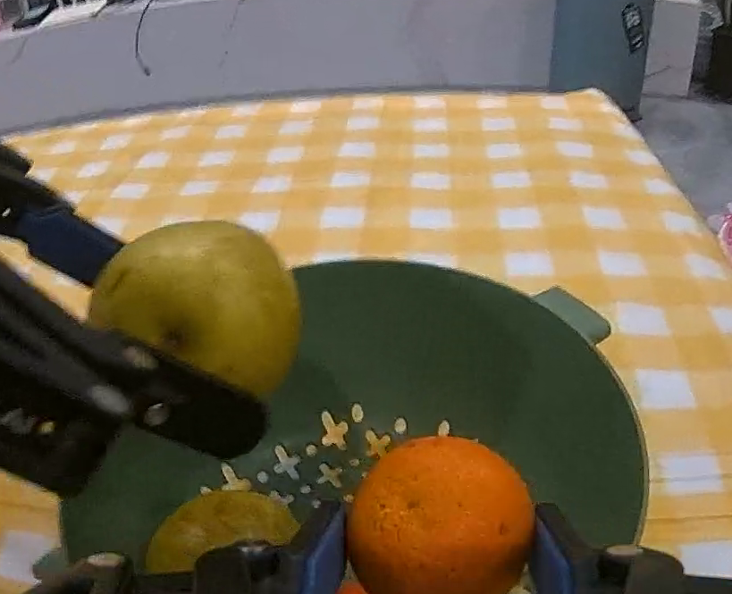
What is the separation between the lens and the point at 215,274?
16.5 cm

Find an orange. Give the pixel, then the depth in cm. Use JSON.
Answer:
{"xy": [441, 527], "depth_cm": 12.7}

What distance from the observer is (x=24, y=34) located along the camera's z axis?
5.579ft

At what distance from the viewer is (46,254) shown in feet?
0.623

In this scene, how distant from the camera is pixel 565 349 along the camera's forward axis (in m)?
0.249

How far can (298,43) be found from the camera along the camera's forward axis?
1.744 meters

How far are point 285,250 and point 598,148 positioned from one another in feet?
0.953

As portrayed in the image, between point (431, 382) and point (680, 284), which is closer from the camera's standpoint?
point (431, 382)

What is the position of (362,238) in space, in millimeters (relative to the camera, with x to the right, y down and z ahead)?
(-3, -40, 456)

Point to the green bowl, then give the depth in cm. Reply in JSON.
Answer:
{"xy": [450, 330], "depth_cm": 28.8}

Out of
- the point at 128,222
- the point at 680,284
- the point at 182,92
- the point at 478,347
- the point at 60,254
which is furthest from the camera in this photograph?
the point at 182,92

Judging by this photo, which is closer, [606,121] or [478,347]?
[478,347]

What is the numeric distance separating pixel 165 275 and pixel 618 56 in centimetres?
158.8

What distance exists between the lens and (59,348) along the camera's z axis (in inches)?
4.21

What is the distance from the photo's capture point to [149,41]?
67.98 inches

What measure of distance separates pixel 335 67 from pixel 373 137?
4.255 ft

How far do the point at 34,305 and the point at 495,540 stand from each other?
9.9 centimetres

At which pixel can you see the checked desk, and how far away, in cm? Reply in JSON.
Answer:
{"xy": [415, 179], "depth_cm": 51.8}

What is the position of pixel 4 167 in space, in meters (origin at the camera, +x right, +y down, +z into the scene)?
(-0.108, -0.040, 0.176)

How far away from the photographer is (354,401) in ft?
1.034
